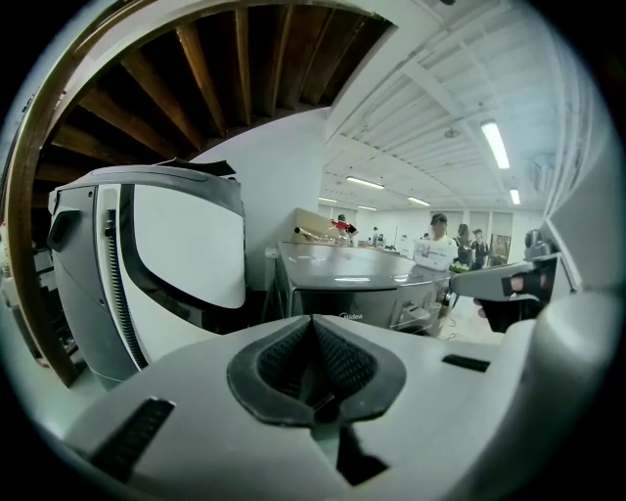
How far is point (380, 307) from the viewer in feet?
0.844

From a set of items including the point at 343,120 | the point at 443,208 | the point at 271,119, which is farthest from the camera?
the point at 443,208

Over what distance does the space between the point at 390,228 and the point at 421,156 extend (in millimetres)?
3187

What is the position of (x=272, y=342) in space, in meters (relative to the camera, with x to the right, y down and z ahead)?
(-0.022, 0.055, 0.074)

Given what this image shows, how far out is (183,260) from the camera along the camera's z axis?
0.267 meters

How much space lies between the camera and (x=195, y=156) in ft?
3.546

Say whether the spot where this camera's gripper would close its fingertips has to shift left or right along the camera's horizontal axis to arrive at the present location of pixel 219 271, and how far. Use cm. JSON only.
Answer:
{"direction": "left", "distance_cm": 24.3}

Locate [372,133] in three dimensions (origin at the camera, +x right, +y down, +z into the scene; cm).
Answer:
(101.1, -190.5, 199.7)

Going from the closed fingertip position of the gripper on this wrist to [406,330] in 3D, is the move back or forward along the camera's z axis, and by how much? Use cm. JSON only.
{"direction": "forward", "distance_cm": 18.0}

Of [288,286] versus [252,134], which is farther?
[252,134]

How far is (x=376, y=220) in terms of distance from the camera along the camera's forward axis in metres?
5.441

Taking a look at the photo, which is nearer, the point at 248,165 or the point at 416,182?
the point at 248,165

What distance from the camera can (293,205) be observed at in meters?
1.658

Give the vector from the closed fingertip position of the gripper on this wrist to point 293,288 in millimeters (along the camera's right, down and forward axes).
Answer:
(-36, 11, 117)

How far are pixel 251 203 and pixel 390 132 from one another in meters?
2.414

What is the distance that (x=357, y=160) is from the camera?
10.004ft

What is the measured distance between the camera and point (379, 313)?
258 mm

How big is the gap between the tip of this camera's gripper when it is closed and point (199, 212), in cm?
33.6

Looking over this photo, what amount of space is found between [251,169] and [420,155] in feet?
10.178

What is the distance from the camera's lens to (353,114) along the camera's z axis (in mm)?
1401

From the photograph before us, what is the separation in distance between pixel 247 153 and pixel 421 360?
1756 millimetres

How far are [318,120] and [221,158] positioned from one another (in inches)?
48.13

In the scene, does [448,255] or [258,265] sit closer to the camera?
[448,255]

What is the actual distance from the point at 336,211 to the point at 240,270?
494.6cm

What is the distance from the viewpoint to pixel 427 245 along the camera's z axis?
46.0 centimetres

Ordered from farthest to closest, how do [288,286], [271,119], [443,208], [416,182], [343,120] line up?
[443,208] → [416,182] → [343,120] → [271,119] → [288,286]

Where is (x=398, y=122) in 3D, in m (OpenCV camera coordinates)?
(1.278, -1.836, 1.587)
